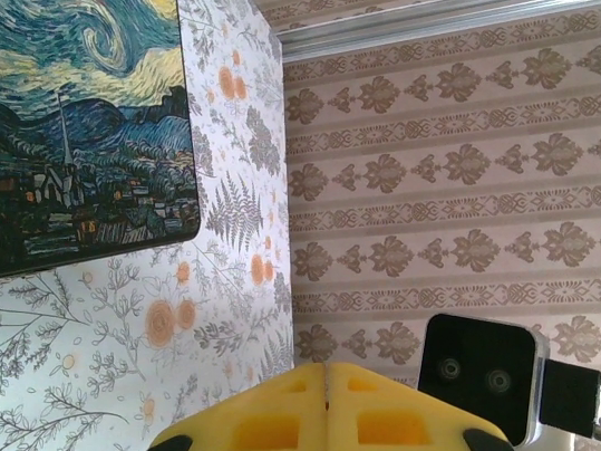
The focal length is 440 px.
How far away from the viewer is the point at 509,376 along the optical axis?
0.499 ft

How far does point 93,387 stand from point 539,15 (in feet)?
2.634

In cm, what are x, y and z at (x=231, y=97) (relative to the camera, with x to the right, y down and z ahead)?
(-8.6, -16.0, 54.6)

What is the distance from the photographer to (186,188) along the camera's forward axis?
0.267 metres

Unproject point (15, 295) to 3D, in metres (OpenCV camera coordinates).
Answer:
(-0.160, 0.039, 0.248)

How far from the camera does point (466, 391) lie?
15.9 centimetres

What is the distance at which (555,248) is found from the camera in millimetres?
648

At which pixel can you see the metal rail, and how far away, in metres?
(458, 6), 0.705 metres

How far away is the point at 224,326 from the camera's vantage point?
478 millimetres

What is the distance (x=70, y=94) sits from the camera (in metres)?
0.185

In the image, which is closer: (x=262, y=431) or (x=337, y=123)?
(x=262, y=431)

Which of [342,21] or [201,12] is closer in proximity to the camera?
[201,12]

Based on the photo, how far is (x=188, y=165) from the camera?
27.2cm

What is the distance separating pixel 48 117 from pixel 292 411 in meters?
0.159

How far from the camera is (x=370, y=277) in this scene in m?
0.727

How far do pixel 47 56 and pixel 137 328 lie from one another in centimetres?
22.5

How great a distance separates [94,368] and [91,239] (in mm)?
149

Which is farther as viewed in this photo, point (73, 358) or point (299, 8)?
point (299, 8)
